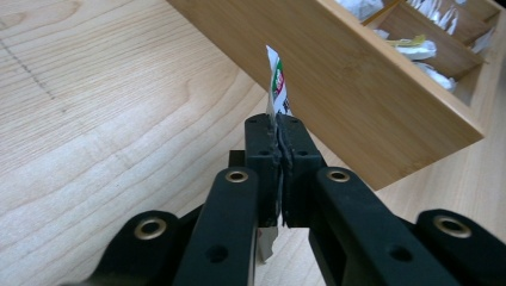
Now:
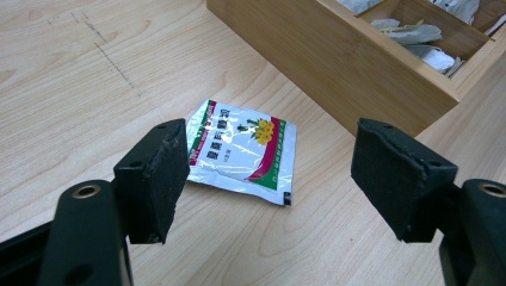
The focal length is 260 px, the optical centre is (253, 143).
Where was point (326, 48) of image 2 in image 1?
[321, 59]
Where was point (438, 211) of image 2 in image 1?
on the gripper
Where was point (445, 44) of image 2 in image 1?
[435, 62]
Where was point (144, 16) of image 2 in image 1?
out of view
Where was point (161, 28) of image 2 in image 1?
[97, 14]
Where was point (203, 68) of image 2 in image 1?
[158, 74]
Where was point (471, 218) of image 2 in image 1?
on the gripper
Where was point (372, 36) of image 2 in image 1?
[384, 50]
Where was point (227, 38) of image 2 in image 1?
[188, 36]
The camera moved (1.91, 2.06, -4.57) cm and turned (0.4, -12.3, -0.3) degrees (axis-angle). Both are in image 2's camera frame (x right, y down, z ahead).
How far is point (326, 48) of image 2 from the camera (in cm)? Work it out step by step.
In image 1: (321, 59)
Lens distortion: small
Without the rotation = (321, 59) rotated by (-0.4, 12.3, 0.3) degrees = (385, 54)
Shift in x = 385 − 326 = 59 px
Pixels from centre = 385 − 253 = 132 px
Depth = (focal length × move right − pixels from centre × move ahead) ÷ shift = (260 × 1.91 − 132 × (-4.57)) ÷ 59 = (496.6 − (-603.24)) ÷ 59 = 1099.84 ÷ 59 = 18.6 cm
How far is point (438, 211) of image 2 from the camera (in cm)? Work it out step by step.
In image 1: it moves with the camera, so can't triangulate
Depth by eye ≈ 7.3 cm
